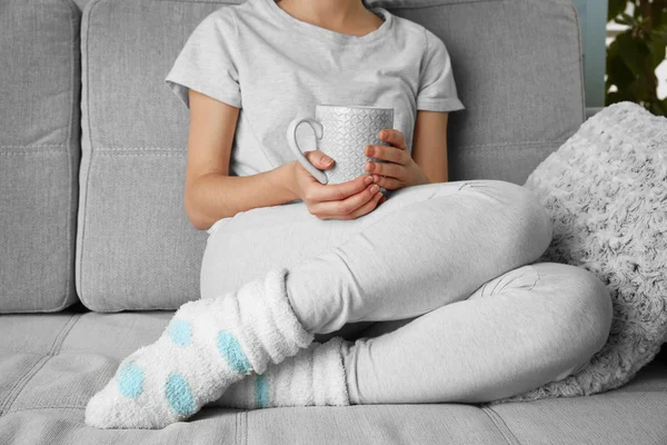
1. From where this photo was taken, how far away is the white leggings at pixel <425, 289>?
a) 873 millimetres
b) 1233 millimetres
b) 1233 millimetres
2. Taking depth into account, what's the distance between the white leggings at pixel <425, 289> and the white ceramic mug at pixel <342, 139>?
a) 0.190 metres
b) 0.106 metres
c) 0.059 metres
a) 0.190 metres
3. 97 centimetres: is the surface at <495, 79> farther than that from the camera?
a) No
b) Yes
b) Yes
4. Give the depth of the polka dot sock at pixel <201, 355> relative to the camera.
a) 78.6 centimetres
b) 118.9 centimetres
b) 118.9 centimetres
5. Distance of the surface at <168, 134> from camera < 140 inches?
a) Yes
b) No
a) Yes
